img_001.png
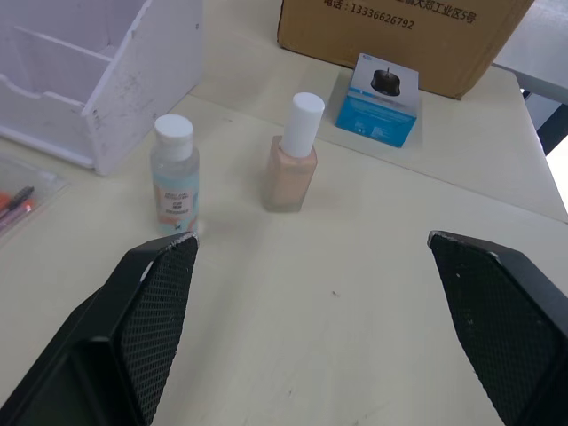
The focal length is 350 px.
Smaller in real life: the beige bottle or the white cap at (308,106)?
The white cap.
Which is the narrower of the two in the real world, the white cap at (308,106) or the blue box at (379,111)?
The white cap.
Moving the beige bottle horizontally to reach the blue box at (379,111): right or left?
Right.
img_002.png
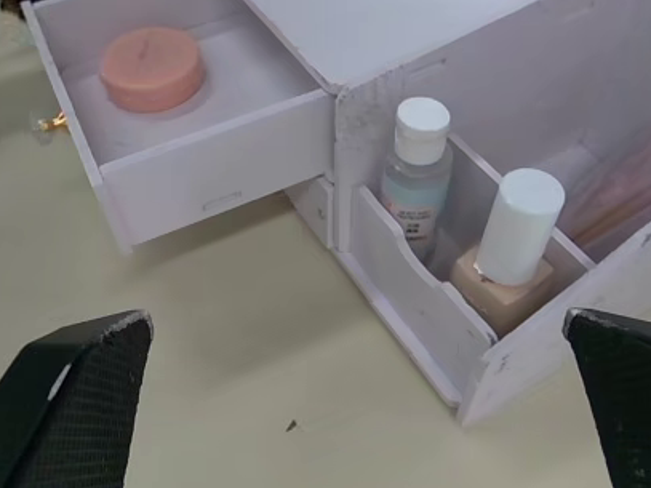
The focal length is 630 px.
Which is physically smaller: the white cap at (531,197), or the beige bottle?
The white cap.
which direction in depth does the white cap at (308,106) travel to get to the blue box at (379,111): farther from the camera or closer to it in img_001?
Farther.
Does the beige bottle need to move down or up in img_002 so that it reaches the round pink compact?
Up.
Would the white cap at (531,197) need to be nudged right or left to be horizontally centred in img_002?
Left.
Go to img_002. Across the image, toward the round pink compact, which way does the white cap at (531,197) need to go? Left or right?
Left.
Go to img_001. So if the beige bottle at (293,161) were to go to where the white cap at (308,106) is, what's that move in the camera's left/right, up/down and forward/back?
10 millimetres to the right, 35 millimetres up and 27 millimetres back.
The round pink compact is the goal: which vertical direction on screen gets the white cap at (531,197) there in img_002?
Up.
